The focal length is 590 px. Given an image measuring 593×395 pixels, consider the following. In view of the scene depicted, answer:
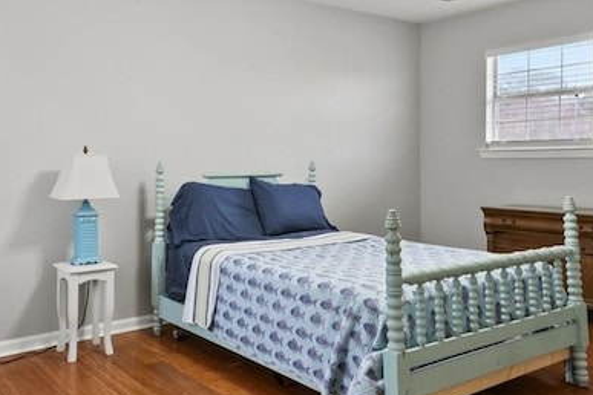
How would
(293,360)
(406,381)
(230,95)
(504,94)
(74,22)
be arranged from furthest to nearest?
1. (504,94)
2. (230,95)
3. (74,22)
4. (293,360)
5. (406,381)

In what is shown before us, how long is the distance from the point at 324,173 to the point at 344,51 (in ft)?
3.57

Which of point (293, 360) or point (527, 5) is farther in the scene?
point (527, 5)

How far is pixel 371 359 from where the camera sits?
90.1 inches

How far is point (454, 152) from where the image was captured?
5471mm

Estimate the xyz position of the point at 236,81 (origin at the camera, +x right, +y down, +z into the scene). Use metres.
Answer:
(-0.45, -0.87, 4.34)

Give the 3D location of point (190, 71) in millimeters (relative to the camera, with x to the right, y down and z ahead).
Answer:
(-751, -898, 4078)

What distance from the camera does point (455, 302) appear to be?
8.21ft

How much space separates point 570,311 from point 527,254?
1.29 ft

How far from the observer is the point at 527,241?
443 cm

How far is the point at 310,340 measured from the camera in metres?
2.62

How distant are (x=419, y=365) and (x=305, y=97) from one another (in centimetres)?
290

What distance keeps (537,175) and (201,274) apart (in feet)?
9.75

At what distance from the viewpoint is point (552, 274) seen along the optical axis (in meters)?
2.96

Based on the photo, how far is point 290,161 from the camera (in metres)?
4.71

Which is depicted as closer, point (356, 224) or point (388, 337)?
point (388, 337)

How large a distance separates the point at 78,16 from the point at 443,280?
265 centimetres

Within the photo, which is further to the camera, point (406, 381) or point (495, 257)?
point (495, 257)

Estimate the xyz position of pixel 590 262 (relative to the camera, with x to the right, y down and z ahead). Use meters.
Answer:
(1.95, 0.43, 4.09)

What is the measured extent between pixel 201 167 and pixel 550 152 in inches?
108

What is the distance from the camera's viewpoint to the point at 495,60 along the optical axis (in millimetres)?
5144

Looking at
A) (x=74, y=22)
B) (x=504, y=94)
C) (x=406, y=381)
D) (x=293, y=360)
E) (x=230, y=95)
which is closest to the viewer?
(x=406, y=381)

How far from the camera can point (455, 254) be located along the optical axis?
3.29 metres
